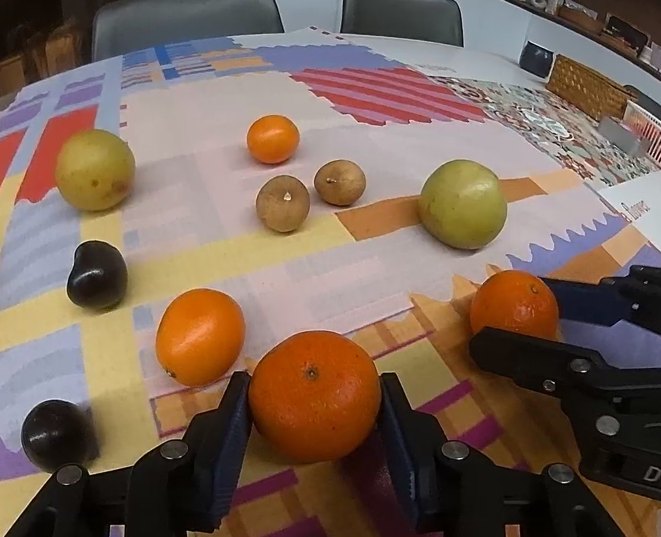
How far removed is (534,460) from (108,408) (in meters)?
0.165

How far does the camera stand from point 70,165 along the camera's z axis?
149mm

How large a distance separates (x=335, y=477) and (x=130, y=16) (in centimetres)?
72.5

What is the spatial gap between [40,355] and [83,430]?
52mm

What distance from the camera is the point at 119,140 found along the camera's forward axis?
0.168 metres

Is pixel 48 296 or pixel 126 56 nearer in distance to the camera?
pixel 48 296

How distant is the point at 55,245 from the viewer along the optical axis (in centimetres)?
15.9

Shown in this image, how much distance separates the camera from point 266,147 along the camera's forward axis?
21.2 centimetres

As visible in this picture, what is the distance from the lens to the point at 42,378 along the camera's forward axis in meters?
0.109

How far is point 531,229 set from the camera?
0.220 metres

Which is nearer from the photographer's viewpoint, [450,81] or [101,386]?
[101,386]

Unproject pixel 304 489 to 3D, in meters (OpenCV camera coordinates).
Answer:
(-0.008, 0.071, 0.102)

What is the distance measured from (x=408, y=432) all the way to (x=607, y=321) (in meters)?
0.118

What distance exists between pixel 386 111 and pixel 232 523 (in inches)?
13.18

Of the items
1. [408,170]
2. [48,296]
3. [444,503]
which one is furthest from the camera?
[408,170]

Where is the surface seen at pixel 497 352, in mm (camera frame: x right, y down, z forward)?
(62, 30, 122)

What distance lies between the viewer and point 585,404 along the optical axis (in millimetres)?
82

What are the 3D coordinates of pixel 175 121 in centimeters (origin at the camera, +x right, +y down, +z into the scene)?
(-12.8, -12.5, 26.8)

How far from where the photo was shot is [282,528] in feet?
0.300

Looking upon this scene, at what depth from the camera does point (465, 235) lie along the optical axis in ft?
0.578

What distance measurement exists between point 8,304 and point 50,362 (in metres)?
0.051

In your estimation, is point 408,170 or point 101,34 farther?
point 101,34

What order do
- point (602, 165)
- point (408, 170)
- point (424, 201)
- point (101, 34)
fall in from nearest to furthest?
point (424, 201)
point (408, 170)
point (602, 165)
point (101, 34)
